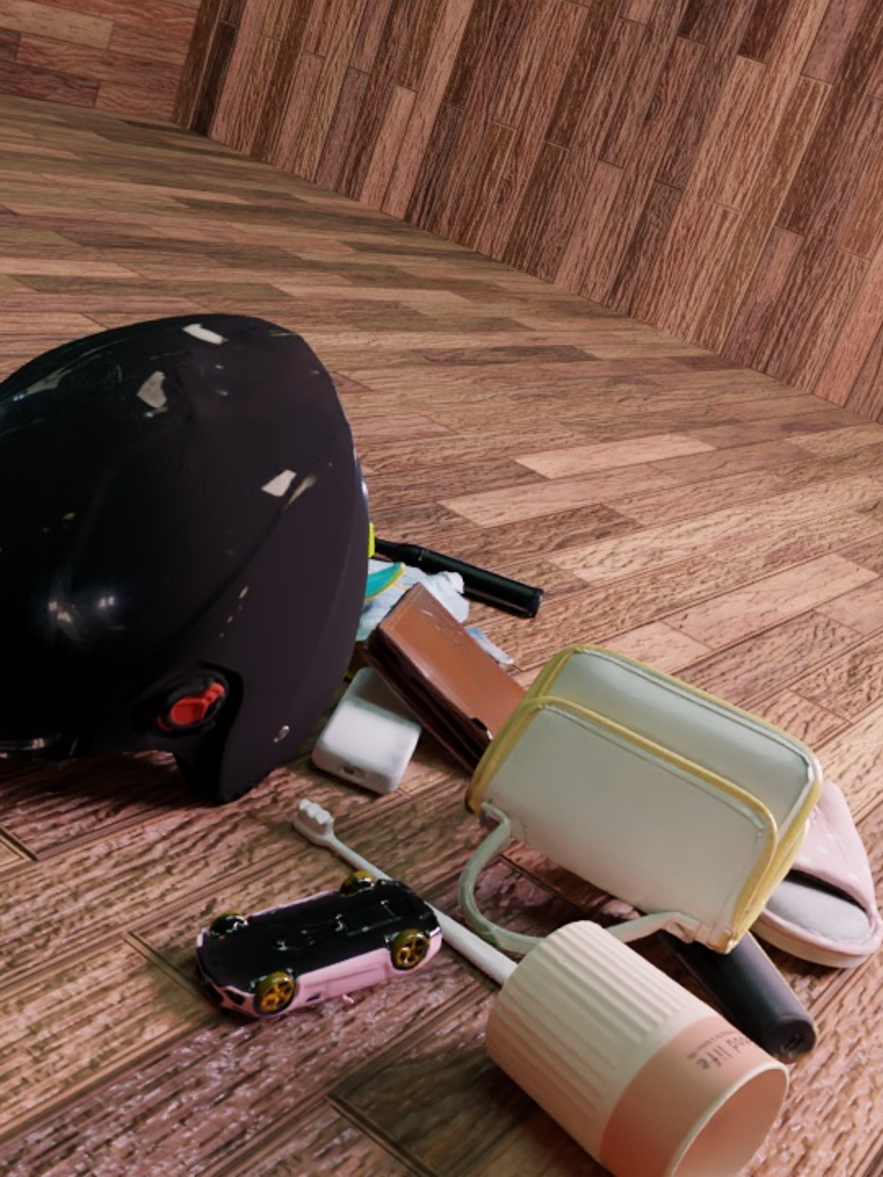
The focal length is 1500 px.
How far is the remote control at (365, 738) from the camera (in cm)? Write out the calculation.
Edges: (373, 669), (321, 771)
Actual size across the view: about 7.2 cm
Size in pixels = sqrt((373 - 321)^2 + (771 - 669)^2) = 114 px
Depth = focal length * actual size / size in pixels = 1500 * 7.2 / 114 = 94.7 cm
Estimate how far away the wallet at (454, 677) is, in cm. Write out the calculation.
Edges: (385, 615), (498, 730)
Actual size across the view: about 10.5 cm
Size in pixels = sqrt((498 - 385)^2 + (730 - 615)^2) = 161 px
Depth = focal length * actual size / size in pixels = 1500 * 10.5 / 161 = 97.8 cm
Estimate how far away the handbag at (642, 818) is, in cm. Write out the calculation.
Edges: (464, 798), (819, 798)
Actual size across the view: about 18.8 cm
Size in pixels = 819 - 464 = 355 px
Depth = focal length * actual size / size in pixels = 1500 * 18.8 / 355 = 79.4 cm
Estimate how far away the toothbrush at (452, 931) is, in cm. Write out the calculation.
Edges: (295, 809), (512, 973)
Actual size across the view: about 14.2 cm
Size in pixels = sqrt((512 - 295)^2 + (973 - 809)^2) = 272 px
Depth = focal length * actual size / size in pixels = 1500 * 14.2 / 272 = 78.3 cm
